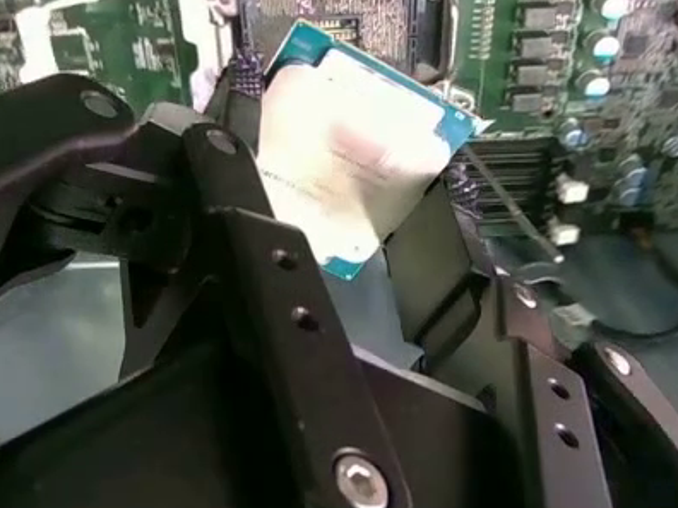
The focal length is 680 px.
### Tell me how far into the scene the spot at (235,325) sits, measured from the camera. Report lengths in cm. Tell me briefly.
7.9 cm.

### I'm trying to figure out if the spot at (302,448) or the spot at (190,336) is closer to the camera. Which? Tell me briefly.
Looks like the spot at (302,448).

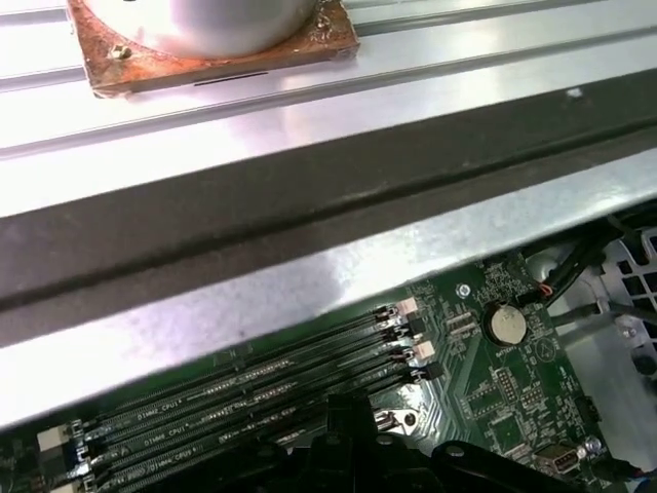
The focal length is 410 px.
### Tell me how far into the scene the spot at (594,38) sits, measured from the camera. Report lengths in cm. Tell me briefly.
31.1 cm.

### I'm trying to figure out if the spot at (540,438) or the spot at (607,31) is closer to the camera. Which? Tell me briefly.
Looks like the spot at (540,438).

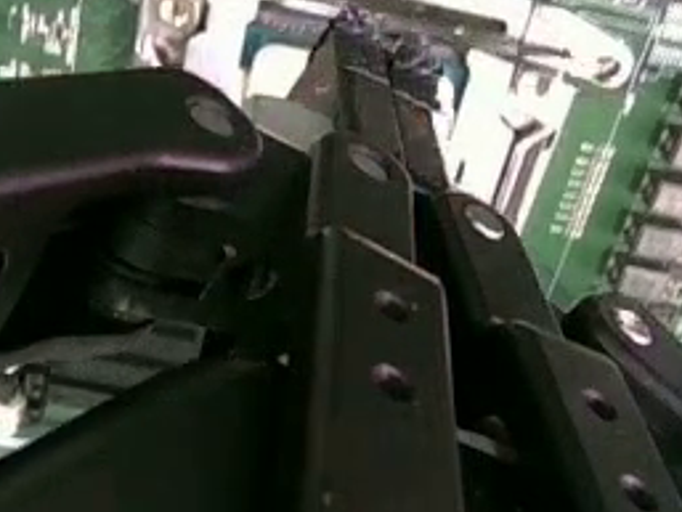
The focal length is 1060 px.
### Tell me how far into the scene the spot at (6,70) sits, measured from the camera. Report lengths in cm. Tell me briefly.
20.5 cm.

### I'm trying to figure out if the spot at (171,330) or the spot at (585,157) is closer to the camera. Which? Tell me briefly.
Looks like the spot at (171,330).

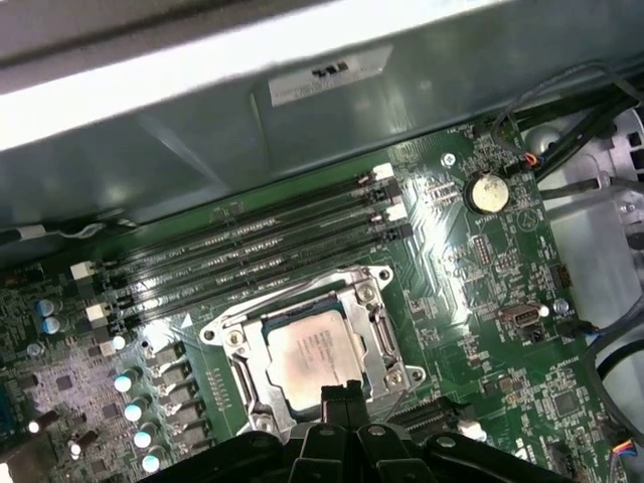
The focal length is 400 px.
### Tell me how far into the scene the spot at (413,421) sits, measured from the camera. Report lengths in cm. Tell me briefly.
20.4 cm.

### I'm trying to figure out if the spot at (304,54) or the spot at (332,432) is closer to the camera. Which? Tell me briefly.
Looks like the spot at (304,54).

